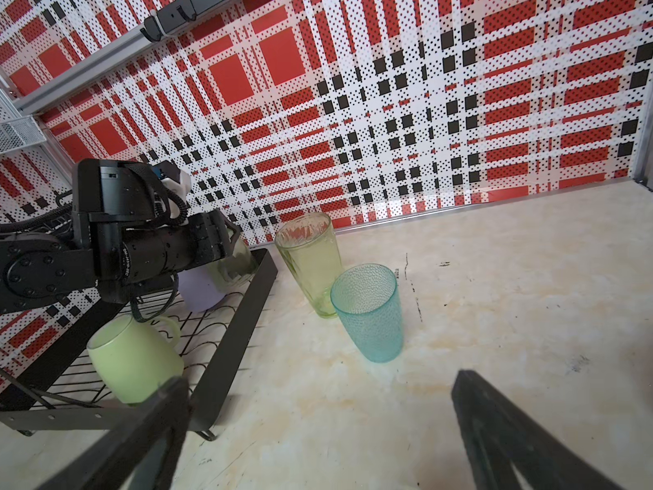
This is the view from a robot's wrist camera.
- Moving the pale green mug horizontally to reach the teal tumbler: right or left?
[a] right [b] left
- [a] right
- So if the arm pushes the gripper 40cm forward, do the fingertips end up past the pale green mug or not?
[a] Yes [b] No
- [a] Yes
